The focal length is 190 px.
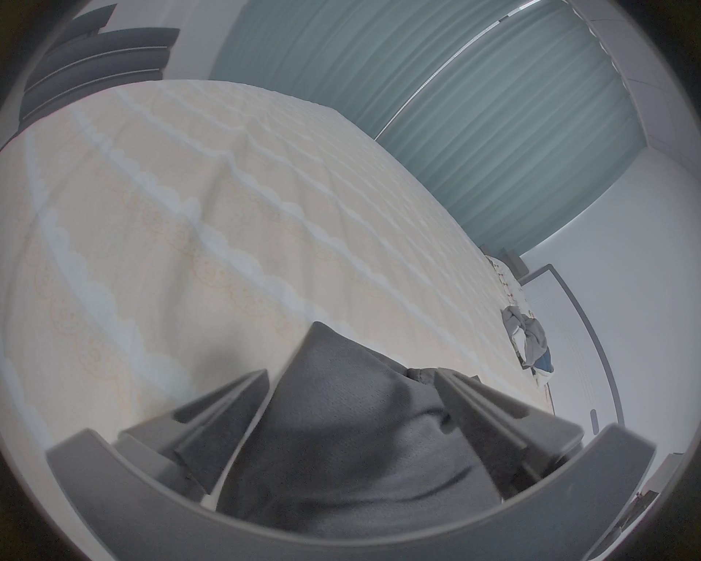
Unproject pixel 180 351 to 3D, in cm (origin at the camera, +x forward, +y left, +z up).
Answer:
(6.5, 7.7, -3.2)

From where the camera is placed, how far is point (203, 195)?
0.112m

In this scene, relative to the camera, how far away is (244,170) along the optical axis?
154mm

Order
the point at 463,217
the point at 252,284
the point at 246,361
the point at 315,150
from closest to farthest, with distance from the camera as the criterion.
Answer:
the point at 246,361, the point at 252,284, the point at 315,150, the point at 463,217

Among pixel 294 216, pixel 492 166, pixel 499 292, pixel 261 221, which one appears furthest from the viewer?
pixel 492 166

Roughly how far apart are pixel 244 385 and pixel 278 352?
1.25 inches

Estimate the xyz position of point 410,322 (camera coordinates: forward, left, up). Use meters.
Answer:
(0.193, -0.064, -0.044)

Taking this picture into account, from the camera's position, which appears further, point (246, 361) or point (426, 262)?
point (426, 262)

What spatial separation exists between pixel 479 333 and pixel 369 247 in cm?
28.5

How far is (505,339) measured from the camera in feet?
1.488

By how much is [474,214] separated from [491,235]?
0.975 feet

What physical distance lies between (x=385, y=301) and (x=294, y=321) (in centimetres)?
9.8

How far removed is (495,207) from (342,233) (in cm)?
172.9

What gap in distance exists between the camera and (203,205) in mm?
108

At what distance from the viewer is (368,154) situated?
21.63 inches

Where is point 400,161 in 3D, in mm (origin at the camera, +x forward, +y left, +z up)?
(1250, -379, 890)

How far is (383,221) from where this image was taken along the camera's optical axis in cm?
28.7

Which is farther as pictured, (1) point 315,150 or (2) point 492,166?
(2) point 492,166

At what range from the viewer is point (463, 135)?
1.006 metres

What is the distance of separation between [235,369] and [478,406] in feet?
0.351

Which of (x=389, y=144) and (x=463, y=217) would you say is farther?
(x=463, y=217)

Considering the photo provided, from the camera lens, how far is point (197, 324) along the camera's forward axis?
0.076 meters

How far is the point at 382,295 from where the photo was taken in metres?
0.186
